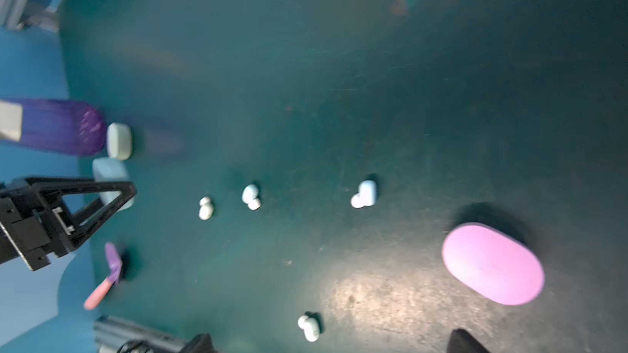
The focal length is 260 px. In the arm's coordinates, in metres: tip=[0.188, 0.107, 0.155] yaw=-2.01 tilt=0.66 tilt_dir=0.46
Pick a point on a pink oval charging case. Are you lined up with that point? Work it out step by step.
Pink oval charging case: at (486, 260)
Going straight down, the gripper lands at: (416, 256)
Gap right in the image ~ 0.049 m
Gap up in the image ~ 0.012 m
Image right, in the arm's axes = (cos(yaw), sin(yaw)) = (cos(-2.01), sin(-2.01)) = (-0.425, -0.905)
Image up, in the arm's axes = (-sin(yaw), cos(yaw)) = (0.905, -0.425)
Move = gap right * image right + gap up * image up = 0.049 * (-0.425, -0.905) + 0.012 * (0.905, -0.425) = (-0.010, -0.049) m
Target = tip + move = (0.188, 0.107) + (-0.010, -0.049) = (0.178, 0.058) m
Distance to move = sqrt((-0.010)**2 + (-0.049)**2) = 0.050 m
Lined up (within 0.02 m)? 0.050 >= 0.02, so no
